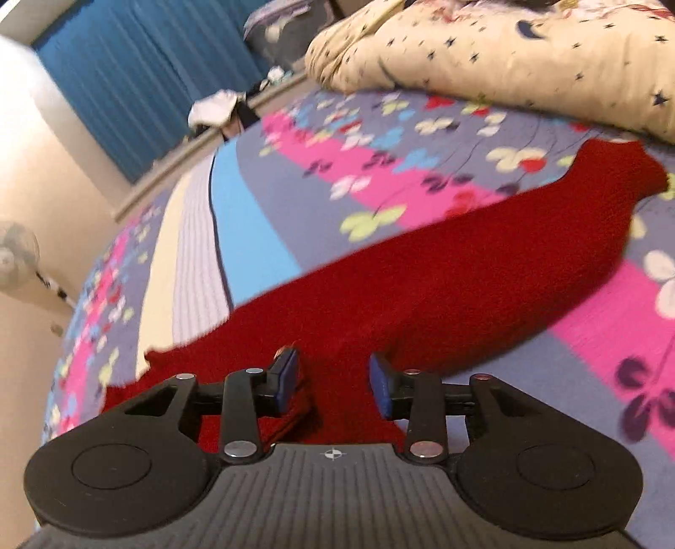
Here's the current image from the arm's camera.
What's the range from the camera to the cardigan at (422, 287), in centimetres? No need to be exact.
24 cm.

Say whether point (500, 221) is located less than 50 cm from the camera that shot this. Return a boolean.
True

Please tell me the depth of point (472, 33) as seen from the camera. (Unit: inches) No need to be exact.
16 in.

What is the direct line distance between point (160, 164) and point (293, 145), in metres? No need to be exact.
1.65 m.

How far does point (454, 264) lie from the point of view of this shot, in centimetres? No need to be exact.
24 cm.

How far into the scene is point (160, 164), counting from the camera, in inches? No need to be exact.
74 in.

